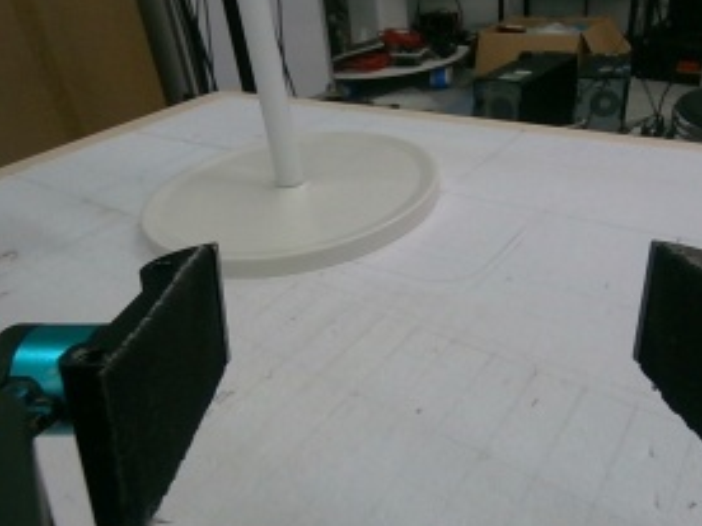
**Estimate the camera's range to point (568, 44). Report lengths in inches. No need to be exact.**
The depth is 94 in.

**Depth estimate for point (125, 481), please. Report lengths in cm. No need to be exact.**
The camera is 7 cm from point (125, 481).

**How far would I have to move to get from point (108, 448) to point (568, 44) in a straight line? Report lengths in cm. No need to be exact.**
About 271 cm.

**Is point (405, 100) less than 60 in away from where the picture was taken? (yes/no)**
no

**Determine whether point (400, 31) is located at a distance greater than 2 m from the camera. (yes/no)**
yes

